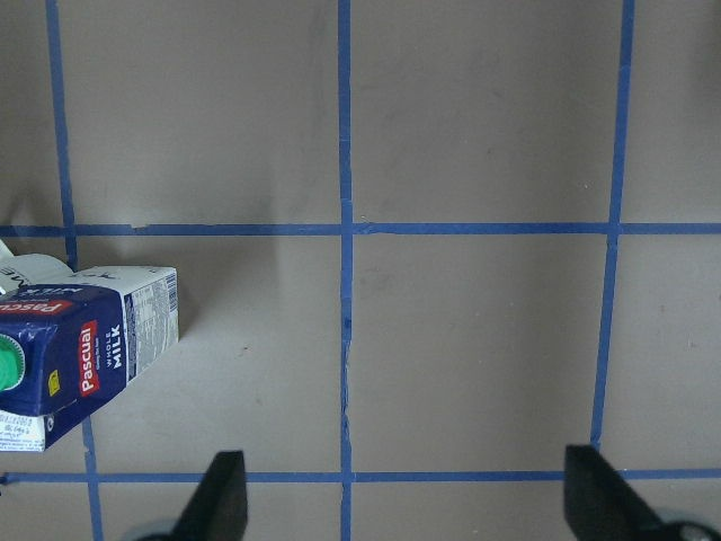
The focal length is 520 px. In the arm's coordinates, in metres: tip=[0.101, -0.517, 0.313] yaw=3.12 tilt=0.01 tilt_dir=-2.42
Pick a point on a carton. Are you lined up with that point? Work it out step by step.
Carton: pixel (78, 348)
Where the gripper would land: (374, 298)
Error right in the image ≈ -0.181 m
Error up in the image ≈ -0.001 m
Image right, in the arm's axes = (cos(yaw), sin(yaw)) = (cos(3.12), sin(3.12)) = (-1.000, 0.022)
Image up, in the arm's axes = (-sin(yaw), cos(yaw)) = (-0.022, -1.000)
Move = error right · image right + error up · image up = -0.181 · (-1.000, 0.022) + (-0.001) · (-0.022, -1.000) = (0.181, -0.003) m
Target = tip + move = (0.101, -0.517) + (0.181, -0.003) = (0.282, -0.520) m
Distance to move = √(0.181² + (-0.003)²) = 0.181 m
Lined up (within 0.02 m)? 0.181 ≥ 0.02, so no
